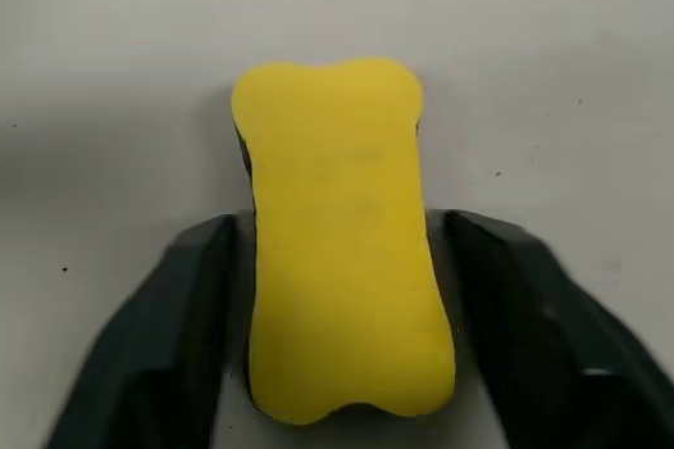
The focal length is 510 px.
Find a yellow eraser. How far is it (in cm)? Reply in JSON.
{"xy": [345, 241], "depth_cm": 8.8}
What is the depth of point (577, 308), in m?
0.068
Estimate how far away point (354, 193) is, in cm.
9.3
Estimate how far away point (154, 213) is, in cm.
11.0
